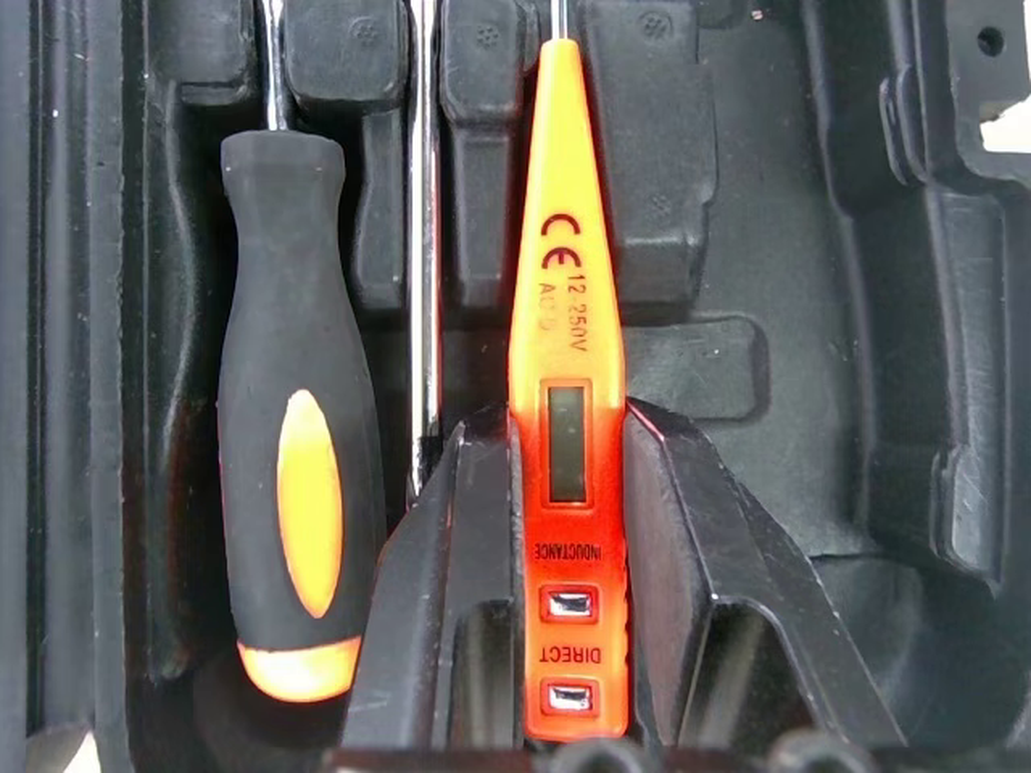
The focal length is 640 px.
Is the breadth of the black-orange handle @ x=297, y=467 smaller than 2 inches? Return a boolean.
true
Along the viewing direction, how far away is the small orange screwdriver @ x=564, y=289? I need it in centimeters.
~9.2 centimeters
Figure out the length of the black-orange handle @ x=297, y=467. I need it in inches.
~3.2 inches
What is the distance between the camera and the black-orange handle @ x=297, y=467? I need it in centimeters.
~8.7 centimeters
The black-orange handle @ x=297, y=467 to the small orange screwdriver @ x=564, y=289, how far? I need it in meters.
~0.045 meters
